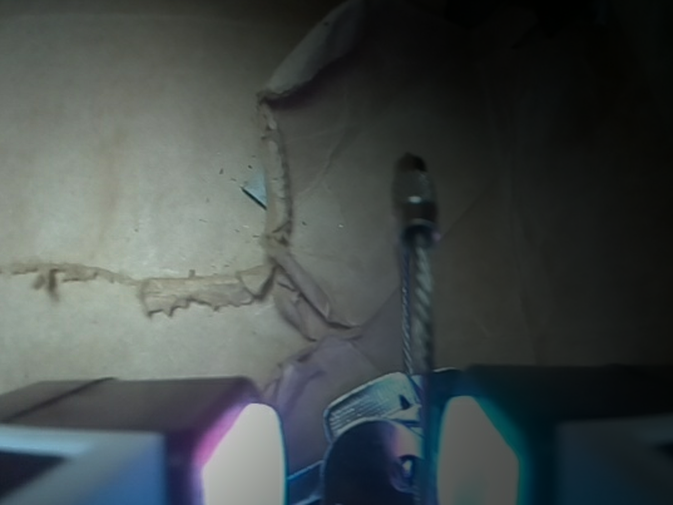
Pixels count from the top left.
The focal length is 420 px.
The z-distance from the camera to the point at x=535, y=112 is 9.0 cm.
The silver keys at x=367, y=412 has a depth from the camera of 7.3 cm.
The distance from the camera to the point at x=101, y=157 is 8.3 cm.
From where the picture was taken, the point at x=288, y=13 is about 9.9 cm away.
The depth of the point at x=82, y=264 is 7.7 cm.
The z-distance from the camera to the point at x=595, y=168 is 8.5 cm.
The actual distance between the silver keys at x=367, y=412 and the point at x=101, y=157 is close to 7.3 cm.
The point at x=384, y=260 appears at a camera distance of 8.6 cm.
